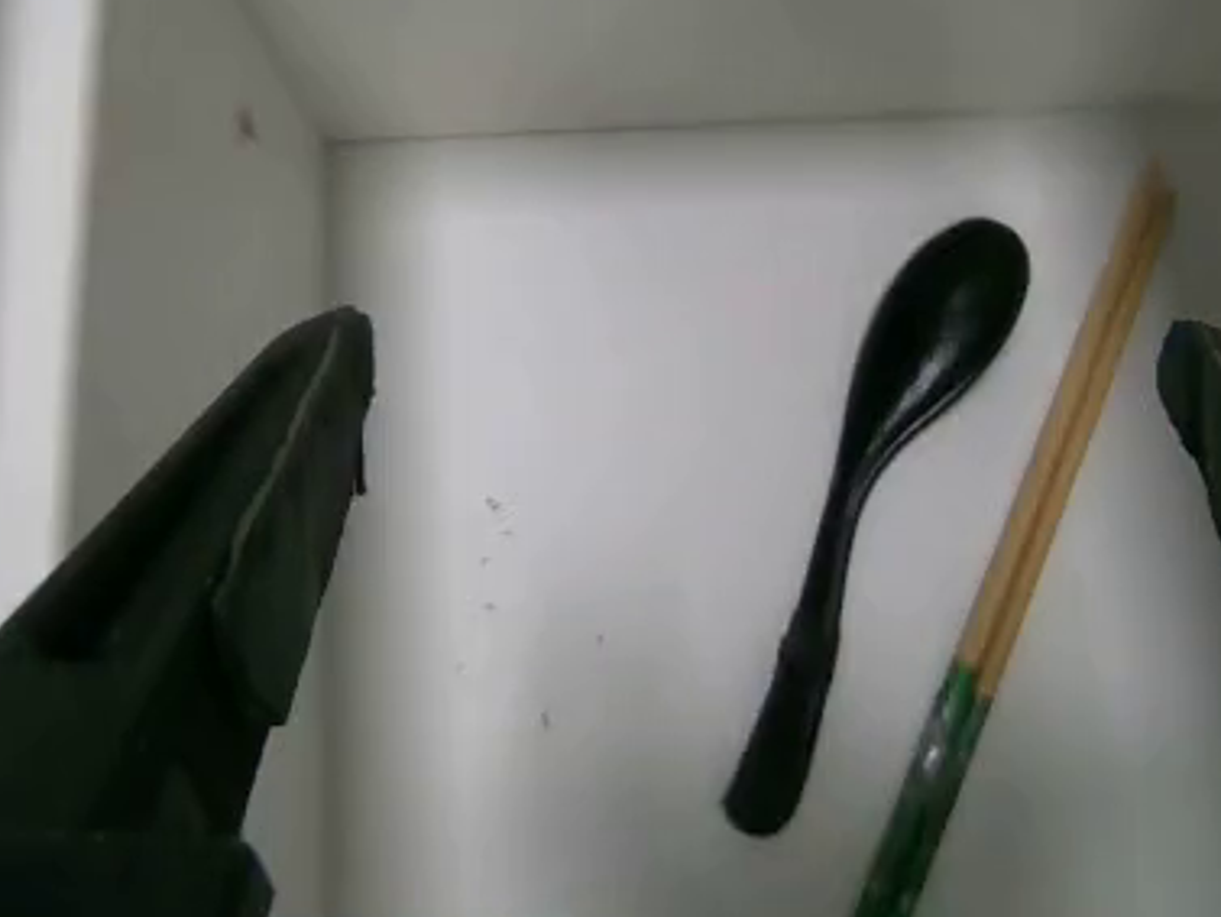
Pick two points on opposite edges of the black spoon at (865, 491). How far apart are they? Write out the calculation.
Actual size: about 17.1 cm
Edges: (725, 801), (989, 220)
Size in the image = sqrt((989 - 725)^2 + (801 - 220)^2) = 638 px
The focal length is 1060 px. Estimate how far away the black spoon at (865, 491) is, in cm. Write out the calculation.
Depth = focal length * actual size / size in the image = 1060 * 17.1 / 638 = 28.4 cm
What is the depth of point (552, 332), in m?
0.302
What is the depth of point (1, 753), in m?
0.068
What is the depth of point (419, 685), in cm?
28.1
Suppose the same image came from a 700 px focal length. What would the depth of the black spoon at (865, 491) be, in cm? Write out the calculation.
Depth = focal length * actual size / size in the image = 700 * 17.1 / 638 = 18.8 cm
